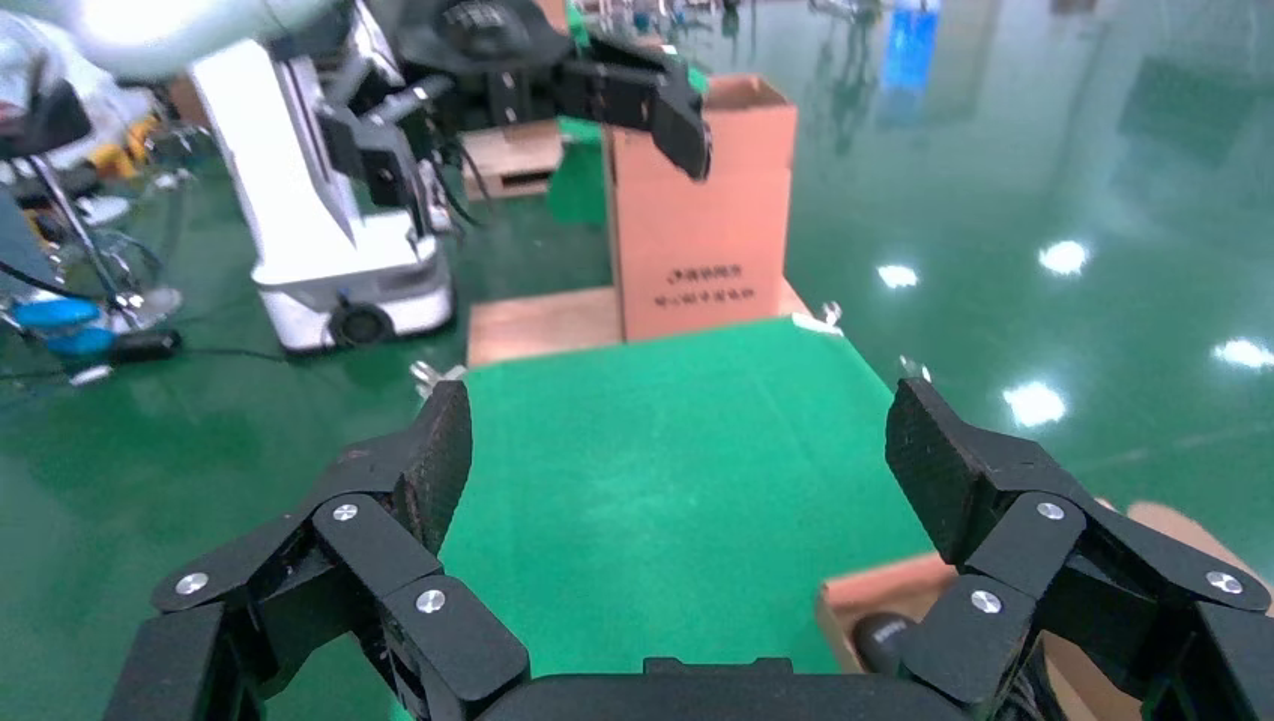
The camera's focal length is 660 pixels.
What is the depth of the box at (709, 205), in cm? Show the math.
Physical size: about 38.9 cm
Endpoints: (608, 215), (789, 198)
Size in pixels = sqrt((789 - 608)^2 + (215 - 198)^2) = 182 px
Depth = focal length * physical size / size in pixels = 660 * 38.9 / 182 = 141.1 cm
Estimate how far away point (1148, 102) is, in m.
3.30
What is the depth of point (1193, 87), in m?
3.40
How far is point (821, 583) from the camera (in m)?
0.56
